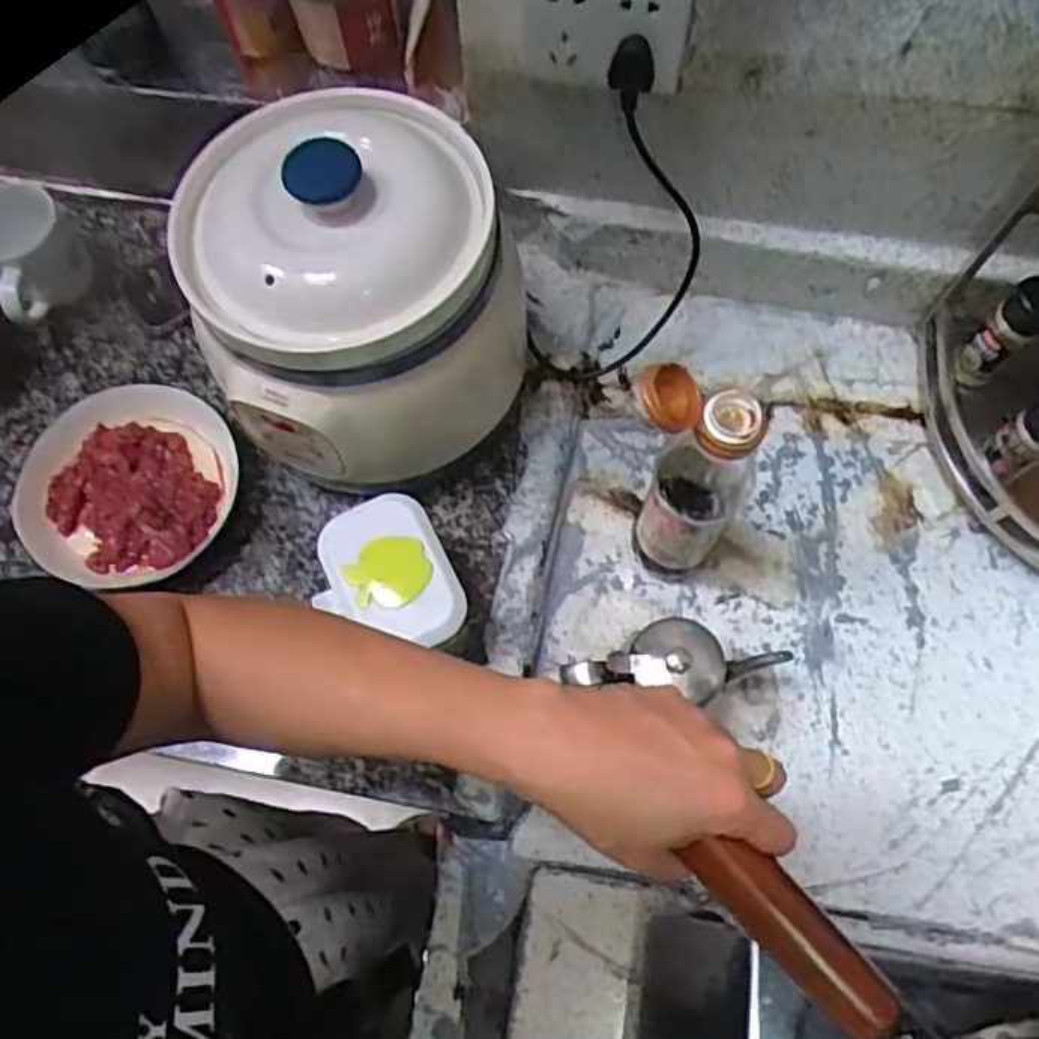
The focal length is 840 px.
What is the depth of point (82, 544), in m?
0.65
